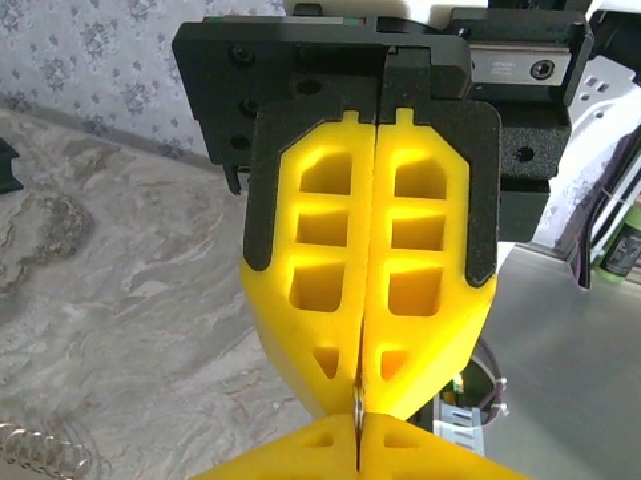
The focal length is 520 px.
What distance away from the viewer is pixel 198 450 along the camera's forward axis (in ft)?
1.263

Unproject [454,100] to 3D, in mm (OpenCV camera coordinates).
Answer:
(29, -30, 111)

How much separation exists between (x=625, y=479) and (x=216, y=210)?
504mm

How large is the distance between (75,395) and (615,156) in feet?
2.157

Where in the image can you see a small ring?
[0,444]

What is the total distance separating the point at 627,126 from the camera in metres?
0.400

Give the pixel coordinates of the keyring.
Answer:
(358, 399)

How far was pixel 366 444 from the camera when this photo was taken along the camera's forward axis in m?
0.077

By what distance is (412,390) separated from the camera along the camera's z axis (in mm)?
96

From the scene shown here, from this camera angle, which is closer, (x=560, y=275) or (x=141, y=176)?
(x=141, y=176)

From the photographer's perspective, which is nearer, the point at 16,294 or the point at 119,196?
the point at 16,294

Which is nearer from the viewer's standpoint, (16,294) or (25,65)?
(16,294)

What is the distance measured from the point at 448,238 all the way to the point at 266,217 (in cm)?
3.6

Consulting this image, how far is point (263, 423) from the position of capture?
41.5 centimetres

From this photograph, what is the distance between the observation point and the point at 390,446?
0.079 meters

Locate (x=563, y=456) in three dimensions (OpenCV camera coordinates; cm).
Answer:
(21.9, 19.6, 45.3)

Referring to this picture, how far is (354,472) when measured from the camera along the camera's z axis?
2.73 inches

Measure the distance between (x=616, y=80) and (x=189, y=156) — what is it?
1.834 feet

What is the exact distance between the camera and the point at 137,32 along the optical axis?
27.15 inches
